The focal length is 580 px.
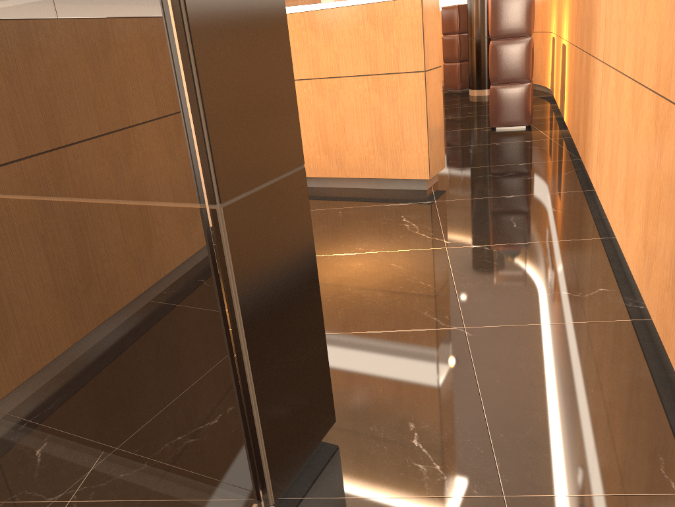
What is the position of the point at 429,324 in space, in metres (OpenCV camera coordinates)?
(0.42, 0.32, 2.66)

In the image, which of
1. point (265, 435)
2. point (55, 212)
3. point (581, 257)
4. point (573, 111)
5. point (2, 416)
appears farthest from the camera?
point (573, 111)

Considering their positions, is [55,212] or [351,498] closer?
[55,212]

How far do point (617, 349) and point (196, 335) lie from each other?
175cm

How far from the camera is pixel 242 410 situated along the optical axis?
1.53 m

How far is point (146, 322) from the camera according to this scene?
1.12 meters

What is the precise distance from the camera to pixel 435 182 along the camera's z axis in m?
4.96

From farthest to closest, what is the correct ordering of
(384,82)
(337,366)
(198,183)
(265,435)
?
(384,82) → (337,366) → (265,435) → (198,183)

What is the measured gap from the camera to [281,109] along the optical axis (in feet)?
5.04

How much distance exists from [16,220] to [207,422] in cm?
70

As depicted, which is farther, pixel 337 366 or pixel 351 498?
pixel 337 366

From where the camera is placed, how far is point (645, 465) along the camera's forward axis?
172 centimetres

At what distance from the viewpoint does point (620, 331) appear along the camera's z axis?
2.44 m

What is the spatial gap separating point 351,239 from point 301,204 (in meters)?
2.17

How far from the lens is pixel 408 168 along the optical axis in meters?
4.72

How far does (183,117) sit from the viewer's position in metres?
1.24

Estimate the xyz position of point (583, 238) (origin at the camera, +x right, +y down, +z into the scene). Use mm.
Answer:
(1448, -87, 3438)

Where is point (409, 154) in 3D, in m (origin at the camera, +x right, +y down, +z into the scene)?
(0.58, -0.79, 4.67)

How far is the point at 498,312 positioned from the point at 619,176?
1.04m

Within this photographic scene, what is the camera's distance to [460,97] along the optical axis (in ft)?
33.2

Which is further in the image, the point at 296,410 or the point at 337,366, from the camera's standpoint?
the point at 337,366

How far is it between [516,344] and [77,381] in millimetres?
1887

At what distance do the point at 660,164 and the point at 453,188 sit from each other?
2.58 metres
